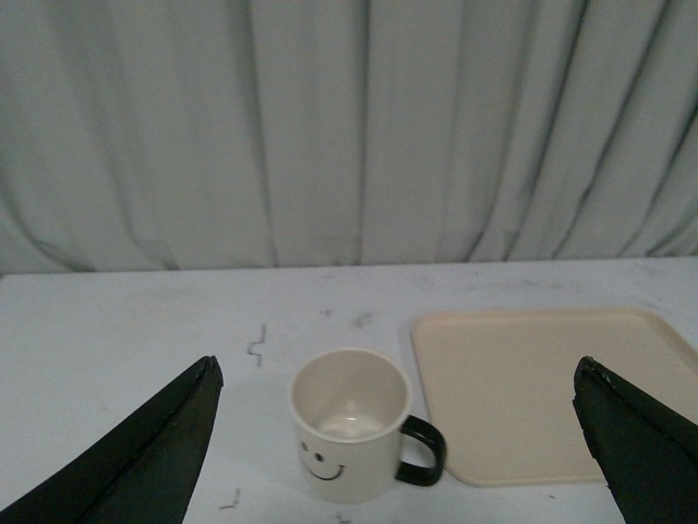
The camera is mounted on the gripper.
As seen in the frame, on which horizontal side of the handle are the fingertips? left
Is the straight-line separation between the mug and the gripper's fingertips at most 400 mm? Write 1 for yes and 0 for no. 1
